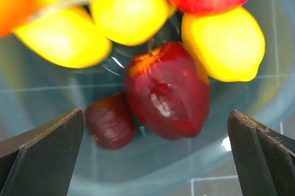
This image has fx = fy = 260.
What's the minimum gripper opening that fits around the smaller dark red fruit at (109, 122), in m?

0.041 meters

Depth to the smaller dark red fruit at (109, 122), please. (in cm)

22.5 centimeters

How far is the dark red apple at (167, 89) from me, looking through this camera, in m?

0.209 meters

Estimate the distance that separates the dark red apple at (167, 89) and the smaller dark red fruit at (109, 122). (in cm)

6.1 centimeters

